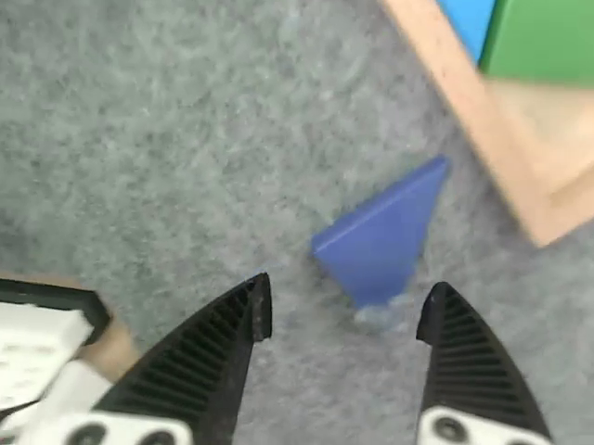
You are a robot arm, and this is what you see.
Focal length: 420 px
(1) Camera-to-surface at (122, 286) range? Answer in mm.
Solution: About 144 mm
(2) How far back from the lens is the surface at (492, 91)? Answer in mm.
Solution: About 119 mm
(3) Between the surface at (492, 91) and the surface at (233, 208), what's the distance? Answer in mm.
Solution: About 84 mm
(4) what's the real distance the surface at (463, 101) to the surface at (540, 403)
Answer in mm.
Solution: About 139 mm
(5) Give me the range from the camera to the surface at (340, 88). Answer in mm.
Solution: About 119 mm
(6) From where the camera stands, is the surface at (463, 101) or the surface at (233, 208) closer?
Solution: The surface at (463, 101)
(7) Which would the camera see as farther away: the surface at (540, 403) or the surface at (96, 256)?
Solution: The surface at (540, 403)
(8) What is the distance between the surface at (122, 286) and the surface at (340, 88), measured point to point? Answer in mm.
Solution: About 98 mm
